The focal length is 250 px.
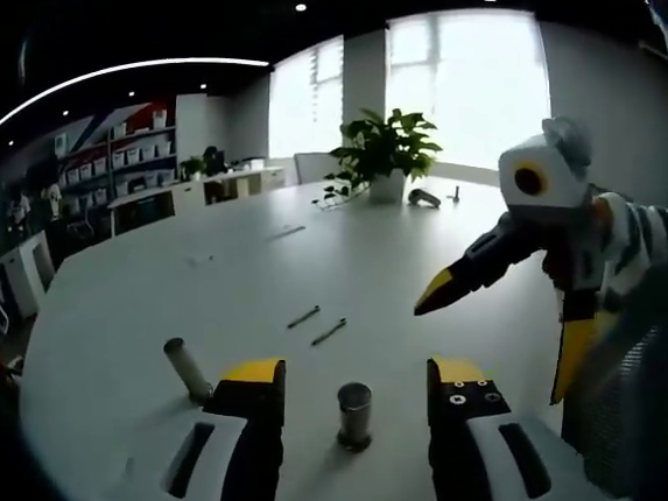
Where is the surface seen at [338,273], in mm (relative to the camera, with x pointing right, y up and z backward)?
(7, -36, -394)

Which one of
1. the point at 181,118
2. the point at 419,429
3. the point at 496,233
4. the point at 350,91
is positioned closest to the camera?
the point at 419,429

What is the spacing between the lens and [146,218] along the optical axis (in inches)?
137.77

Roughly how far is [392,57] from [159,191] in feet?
10.13

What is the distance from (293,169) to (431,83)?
2.52m

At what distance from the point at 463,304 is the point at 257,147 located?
15.823 ft

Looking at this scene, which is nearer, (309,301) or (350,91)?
(309,301)

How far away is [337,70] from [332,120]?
767mm

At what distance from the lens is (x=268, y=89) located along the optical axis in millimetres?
3709

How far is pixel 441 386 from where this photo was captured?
8.0cm

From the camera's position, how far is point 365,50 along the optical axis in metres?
2.31

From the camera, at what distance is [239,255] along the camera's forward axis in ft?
1.54

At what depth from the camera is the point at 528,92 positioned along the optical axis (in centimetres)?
140.8

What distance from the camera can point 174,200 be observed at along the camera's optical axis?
7.554 ft

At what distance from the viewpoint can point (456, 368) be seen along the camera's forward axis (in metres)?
0.09

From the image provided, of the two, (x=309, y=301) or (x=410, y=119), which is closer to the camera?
(x=309, y=301)

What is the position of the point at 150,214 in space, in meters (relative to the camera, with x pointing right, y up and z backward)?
(-3.309, 0.643, -3.536)

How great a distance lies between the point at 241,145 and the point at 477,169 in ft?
14.62

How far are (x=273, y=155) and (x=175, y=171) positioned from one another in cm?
213.9

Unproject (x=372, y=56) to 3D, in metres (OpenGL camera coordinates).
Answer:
(0.409, 2.342, -2.285)

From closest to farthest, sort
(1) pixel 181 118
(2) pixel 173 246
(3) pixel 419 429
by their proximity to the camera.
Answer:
(3) pixel 419 429 < (2) pixel 173 246 < (1) pixel 181 118

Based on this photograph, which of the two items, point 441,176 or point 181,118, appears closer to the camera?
point 441,176

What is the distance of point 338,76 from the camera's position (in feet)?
9.17
